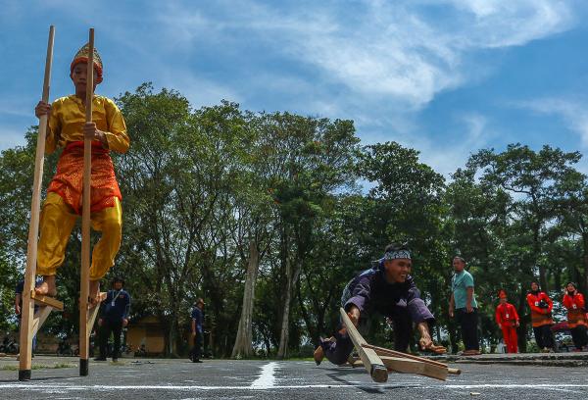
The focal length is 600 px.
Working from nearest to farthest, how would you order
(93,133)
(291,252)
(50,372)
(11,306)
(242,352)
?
(93,133), (50,372), (242,352), (291,252), (11,306)

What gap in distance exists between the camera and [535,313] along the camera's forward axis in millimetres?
13719

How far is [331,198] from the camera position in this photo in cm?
3253

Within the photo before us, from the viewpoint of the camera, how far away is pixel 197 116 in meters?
30.9

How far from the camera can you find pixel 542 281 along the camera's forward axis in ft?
113

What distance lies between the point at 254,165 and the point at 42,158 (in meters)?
27.7

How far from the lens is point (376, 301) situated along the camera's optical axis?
529cm

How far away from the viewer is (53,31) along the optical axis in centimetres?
471

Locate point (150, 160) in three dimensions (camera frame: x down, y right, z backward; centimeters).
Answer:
(-195, -707, -2934)

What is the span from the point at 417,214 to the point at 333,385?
1111 inches

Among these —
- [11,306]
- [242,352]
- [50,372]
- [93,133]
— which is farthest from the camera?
[11,306]

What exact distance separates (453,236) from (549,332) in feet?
66.4

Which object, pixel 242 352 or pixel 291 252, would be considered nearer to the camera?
pixel 242 352

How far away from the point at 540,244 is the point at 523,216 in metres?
2.77

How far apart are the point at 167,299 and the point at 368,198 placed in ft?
39.6

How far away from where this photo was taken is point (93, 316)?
16.5 ft

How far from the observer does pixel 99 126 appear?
17.7ft

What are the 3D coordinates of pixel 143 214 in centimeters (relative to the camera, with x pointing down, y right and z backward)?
(71, -749, -2967)

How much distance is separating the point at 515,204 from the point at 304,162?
13.6m

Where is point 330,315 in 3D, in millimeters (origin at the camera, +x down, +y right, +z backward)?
(7509, 2396, -38875)

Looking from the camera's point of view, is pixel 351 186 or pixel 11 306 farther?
pixel 11 306

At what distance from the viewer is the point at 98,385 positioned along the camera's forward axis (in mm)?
3613

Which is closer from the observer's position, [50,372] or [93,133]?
[93,133]
